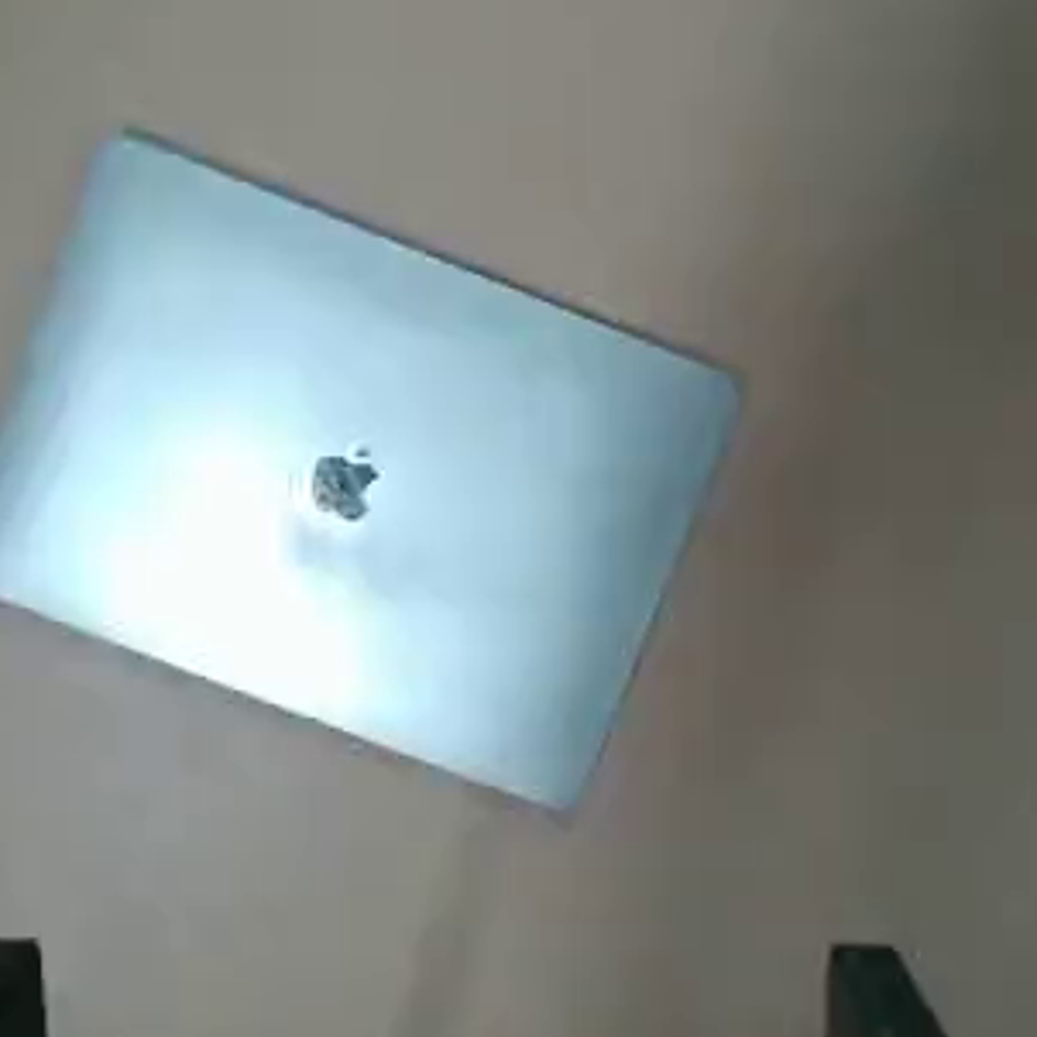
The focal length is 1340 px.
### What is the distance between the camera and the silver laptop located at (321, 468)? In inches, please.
23.8 in

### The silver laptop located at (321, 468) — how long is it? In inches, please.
12.0 in

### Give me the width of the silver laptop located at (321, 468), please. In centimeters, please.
21.5 cm

